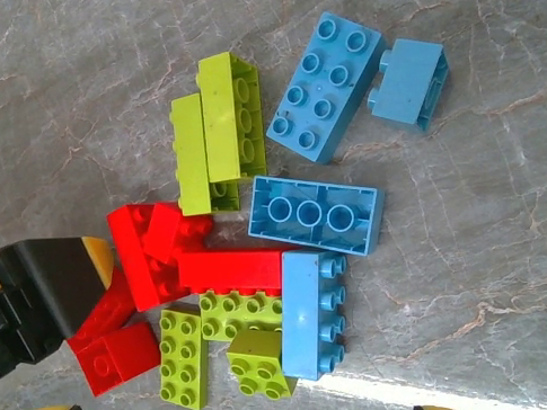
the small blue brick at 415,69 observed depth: 17.9 cm
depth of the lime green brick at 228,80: 22.2 cm
